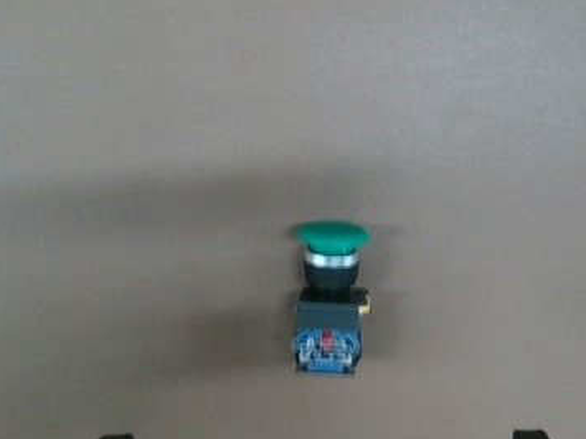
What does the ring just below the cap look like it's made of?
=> Shiny silver metal
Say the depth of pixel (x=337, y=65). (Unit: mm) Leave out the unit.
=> 340
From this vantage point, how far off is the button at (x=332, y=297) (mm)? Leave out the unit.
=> 335
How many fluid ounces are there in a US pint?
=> There are 16 US fluid ounces in a US pint.
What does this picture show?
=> It shows a green mushroom-style push button switch lying on a plain greyish-brown surface.
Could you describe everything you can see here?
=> A push button with a rounded green cap, a silver ring and a dark body lies on its side on a plain greyish-brown surface. Its lower end is blue with a small red part, and a bit of yellow sticks out at the side. Soft shadows fall around it, and two dark tips, probably the gripper's, peek in at the bottom edge.
